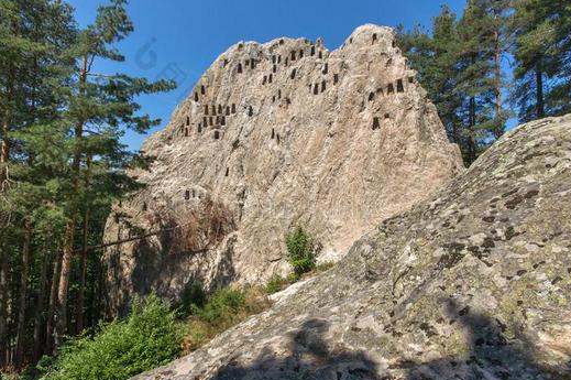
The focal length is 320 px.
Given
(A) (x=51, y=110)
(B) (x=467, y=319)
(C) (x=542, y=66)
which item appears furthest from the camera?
(C) (x=542, y=66)

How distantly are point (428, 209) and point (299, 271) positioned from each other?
9.83 m

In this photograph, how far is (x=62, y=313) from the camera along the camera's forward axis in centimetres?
1100

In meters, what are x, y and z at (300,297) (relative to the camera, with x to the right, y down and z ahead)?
(0.22, 1.51, 4.54)

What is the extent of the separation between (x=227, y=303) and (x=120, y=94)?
27.9 ft

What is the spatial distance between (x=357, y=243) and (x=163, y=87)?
422 inches

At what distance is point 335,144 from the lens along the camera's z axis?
52.5ft

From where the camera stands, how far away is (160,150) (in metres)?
22.4

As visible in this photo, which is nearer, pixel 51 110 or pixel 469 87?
pixel 51 110

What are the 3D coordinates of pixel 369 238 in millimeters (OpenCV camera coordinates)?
(1245, 719, 4824)

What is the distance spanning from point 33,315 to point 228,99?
2245 centimetres

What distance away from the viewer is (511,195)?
3.51 m

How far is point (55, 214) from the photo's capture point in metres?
9.53

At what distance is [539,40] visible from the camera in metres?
15.3

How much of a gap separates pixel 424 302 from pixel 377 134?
12707 millimetres

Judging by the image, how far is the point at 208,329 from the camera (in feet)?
27.1

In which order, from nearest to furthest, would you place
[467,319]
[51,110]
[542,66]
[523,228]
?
[467,319] → [523,228] → [51,110] → [542,66]

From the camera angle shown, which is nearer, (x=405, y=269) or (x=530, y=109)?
(x=405, y=269)

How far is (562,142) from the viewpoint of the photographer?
3908 millimetres

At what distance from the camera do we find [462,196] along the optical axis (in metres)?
4.12

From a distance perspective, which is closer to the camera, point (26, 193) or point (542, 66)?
point (26, 193)

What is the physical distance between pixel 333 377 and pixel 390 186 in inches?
475

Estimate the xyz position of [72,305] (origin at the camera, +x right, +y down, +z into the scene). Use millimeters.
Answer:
(-16662, 9003, 25021)
